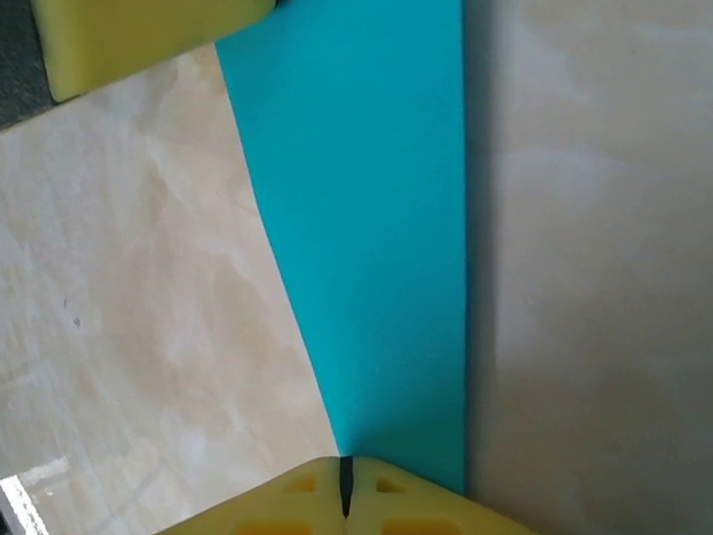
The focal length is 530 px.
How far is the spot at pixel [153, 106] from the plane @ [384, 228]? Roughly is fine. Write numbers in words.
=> Seven centimetres
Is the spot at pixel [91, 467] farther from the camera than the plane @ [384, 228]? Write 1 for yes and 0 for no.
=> 1
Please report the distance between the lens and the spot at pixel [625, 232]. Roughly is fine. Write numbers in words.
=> Six centimetres
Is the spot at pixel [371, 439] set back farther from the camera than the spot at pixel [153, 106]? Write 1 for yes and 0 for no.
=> 0
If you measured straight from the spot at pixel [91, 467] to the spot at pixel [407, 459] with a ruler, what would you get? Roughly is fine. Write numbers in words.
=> Fifteen centimetres
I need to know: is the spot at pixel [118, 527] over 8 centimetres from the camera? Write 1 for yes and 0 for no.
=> 1
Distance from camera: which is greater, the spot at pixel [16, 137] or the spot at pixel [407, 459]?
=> The spot at pixel [16, 137]
